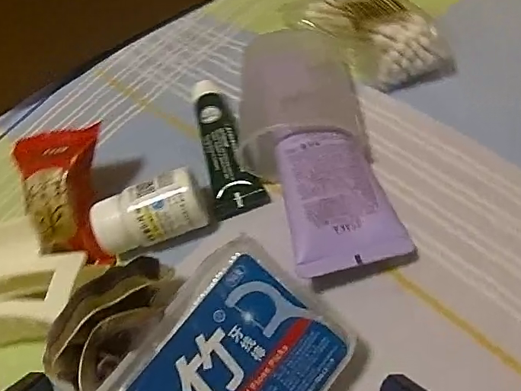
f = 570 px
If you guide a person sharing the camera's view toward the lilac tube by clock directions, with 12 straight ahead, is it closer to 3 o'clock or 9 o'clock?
3 o'clock
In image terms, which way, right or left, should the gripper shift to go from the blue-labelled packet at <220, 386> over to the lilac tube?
right
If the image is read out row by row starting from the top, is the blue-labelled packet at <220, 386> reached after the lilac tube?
yes
